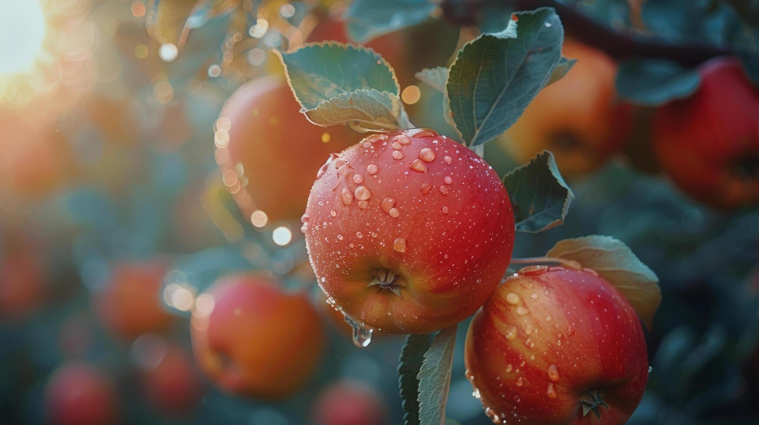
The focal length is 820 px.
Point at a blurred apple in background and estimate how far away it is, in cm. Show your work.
Location: (574, 116)
Endpoints: (526, 161), (616, 63)
Size in pixels = √((616 − 526)² + (161 − 63)²) = 133 px
True size ≈ 7.2 cm
Depth = focal length × true size / size in pixels = 820 × 7.2 / 133 = 44.4 cm
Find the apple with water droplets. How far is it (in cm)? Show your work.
Location: (408, 230)
Endpoints: (303, 224), (513, 238)
Size in pixels = √((513 − 303)² + (238 − 224)²) = 210 px
True size ≈ 6.9 cm
Depth = focal length × true size / size in pixels = 820 × 6.9 / 210 = 26.9 cm
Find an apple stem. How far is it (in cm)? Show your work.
Location: (547, 260)
Endpoints: (511, 259), (581, 266)
Size in pixels = √((581 − 511)² + (266 − 259)²) = 70 px
True size ≈ 2.7 cm
Depth = focal length × true size / size in pixels = 820 × 2.7 / 70 = 31.6 cm
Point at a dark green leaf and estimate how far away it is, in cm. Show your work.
Location: (502, 74)
Endpoints: (458, 130), (554, 12)
Size in pixels = √((554 − 458)² + (130 − 12)²) = 152 px
True size ≈ 5.5 cm
Depth = focal length × true size / size in pixels = 820 × 5.5 / 152 = 29.7 cm
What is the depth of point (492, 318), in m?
0.291
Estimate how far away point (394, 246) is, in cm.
26.0
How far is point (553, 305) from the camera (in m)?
0.285
